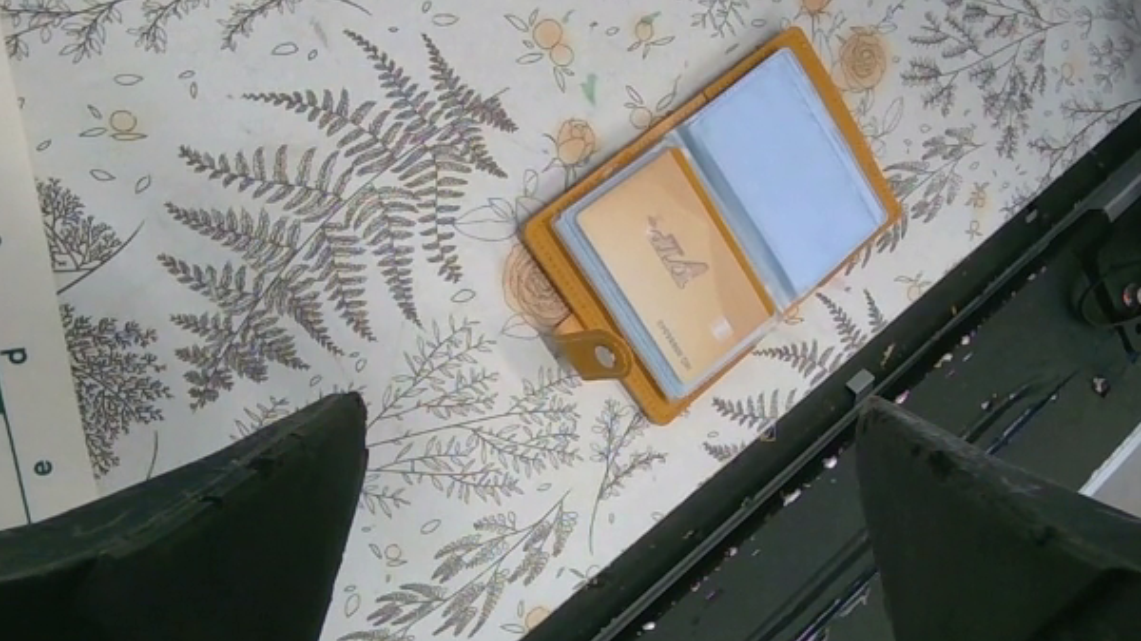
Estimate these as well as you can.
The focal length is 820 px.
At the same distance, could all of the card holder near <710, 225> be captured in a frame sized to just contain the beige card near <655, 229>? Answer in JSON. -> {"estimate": "no"}
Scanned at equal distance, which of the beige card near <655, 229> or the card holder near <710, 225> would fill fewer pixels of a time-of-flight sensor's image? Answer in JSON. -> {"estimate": "the beige card"}
